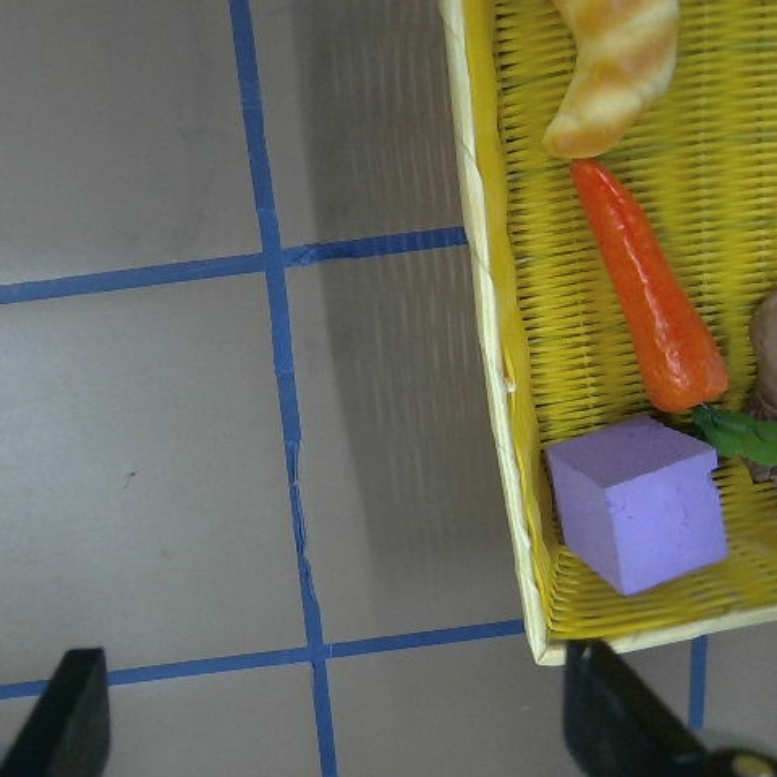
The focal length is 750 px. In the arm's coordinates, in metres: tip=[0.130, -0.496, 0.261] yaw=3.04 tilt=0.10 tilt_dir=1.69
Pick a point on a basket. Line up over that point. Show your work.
Basket: pixel (704, 161)
Going straight down, the gripper lands at: (288, 404)
Error right in the image ≈ 0.219 m
Error up in the image ≈ 0.127 m
Image right, in the arm's axes = (cos(yaw), sin(yaw)) = (cos(3.04), sin(3.04)) = (-0.995, 0.101)
Image up, in the arm's axes = (-sin(yaw), cos(yaw)) = (-0.101, -0.995)
Move = error right · image right + error up · image up = 0.219 · (-0.995, 0.101) + 0.127 · (-0.101, -0.995) = (-0.231, -0.104) m
Target = tip + move = (0.130, -0.496) + (-0.231, -0.104) = (-0.101, -0.600) m
Distance to move = √((-0.231)² + (-0.104)²) = 0.253 m
Lined up already (within 0.02 m)? 0.253 ≥ 0.02, so no
